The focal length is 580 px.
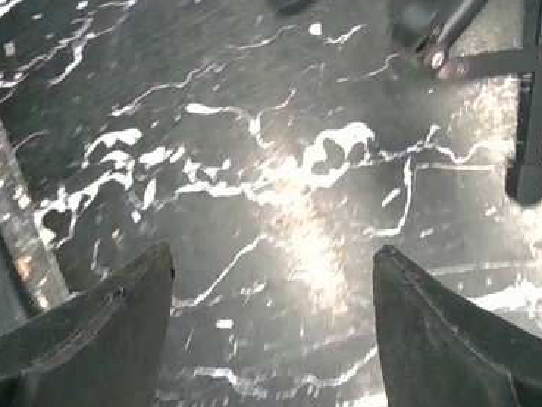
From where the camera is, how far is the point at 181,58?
0.305m

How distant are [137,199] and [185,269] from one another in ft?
0.157

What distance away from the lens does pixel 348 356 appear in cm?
30.3

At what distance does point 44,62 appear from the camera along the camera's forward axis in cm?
32.8

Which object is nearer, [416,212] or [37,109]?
[416,212]

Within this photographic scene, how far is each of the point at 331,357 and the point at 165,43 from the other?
18.9cm

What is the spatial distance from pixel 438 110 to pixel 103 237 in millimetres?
197

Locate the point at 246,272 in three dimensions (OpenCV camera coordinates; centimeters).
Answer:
(-1.3, 3.7, 31.2)

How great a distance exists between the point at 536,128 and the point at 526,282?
0.073 m

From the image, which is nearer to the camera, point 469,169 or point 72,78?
point 469,169

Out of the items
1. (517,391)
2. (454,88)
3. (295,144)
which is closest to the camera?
(517,391)

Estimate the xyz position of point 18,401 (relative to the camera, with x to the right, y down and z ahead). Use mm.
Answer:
(-27, 21, 62)

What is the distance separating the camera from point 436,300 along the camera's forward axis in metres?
0.104

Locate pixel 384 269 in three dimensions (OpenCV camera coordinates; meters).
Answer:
(0.026, 0.015, 0.133)

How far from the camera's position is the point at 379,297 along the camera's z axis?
5.41 inches

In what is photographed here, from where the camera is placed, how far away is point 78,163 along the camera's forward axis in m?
0.331

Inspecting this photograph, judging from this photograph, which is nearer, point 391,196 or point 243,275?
point 391,196

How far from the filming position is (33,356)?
79 millimetres

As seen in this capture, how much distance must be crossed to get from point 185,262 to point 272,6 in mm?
144

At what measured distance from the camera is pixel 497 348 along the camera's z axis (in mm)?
82

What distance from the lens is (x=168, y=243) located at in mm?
322

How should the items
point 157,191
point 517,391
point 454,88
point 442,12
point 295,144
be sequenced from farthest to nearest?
point 157,191
point 295,144
point 454,88
point 442,12
point 517,391

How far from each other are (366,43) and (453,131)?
60mm
